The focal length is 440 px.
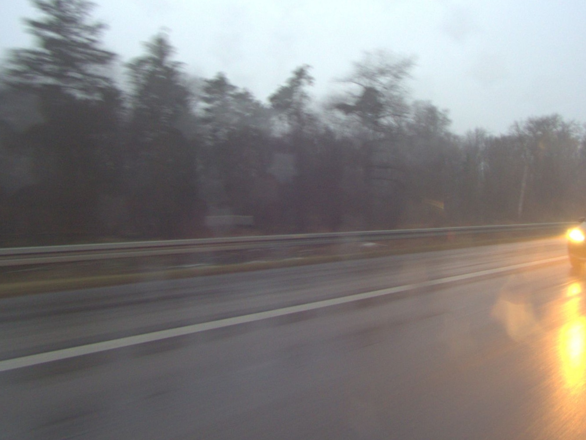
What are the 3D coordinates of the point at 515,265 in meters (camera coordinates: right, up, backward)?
(5.94, -1.15, -11.59)

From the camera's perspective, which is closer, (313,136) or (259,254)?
(259,254)

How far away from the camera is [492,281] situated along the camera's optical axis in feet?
29.0

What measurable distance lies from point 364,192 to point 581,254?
29672 millimetres

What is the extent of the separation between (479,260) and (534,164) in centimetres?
7605

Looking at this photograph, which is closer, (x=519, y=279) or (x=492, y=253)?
(x=519, y=279)

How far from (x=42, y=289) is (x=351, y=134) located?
3353 centimetres

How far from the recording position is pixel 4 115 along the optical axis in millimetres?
23374

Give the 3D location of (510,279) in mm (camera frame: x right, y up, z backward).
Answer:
(4618, -1204, -9231)

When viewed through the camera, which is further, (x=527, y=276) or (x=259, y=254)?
(x=259, y=254)

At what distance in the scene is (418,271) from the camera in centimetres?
1029

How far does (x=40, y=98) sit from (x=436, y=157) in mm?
45214

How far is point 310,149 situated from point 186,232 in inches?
661

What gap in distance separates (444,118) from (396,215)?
35.5m

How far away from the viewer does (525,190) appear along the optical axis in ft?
254

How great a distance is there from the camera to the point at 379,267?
35.2 feet

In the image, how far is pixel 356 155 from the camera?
4146cm

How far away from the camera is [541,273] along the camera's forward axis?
9.98m

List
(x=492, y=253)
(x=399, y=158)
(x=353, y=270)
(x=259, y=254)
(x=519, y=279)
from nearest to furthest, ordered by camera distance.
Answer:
(x=519, y=279) → (x=353, y=270) → (x=492, y=253) → (x=259, y=254) → (x=399, y=158)

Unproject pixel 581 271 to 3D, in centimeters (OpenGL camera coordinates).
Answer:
(706, -120, -1061)

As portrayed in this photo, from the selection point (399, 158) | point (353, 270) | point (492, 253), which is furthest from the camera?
point (399, 158)

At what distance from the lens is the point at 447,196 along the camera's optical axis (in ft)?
179

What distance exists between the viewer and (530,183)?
77.3 meters
